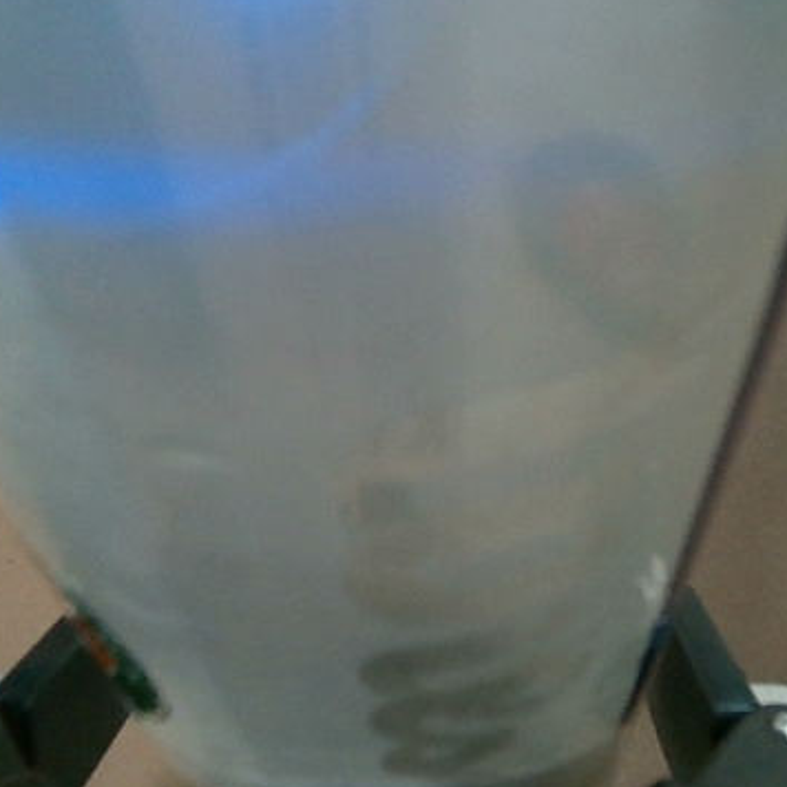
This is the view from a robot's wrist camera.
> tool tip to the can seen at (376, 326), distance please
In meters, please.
Around 0.074 meters to the can seen at (376, 326).
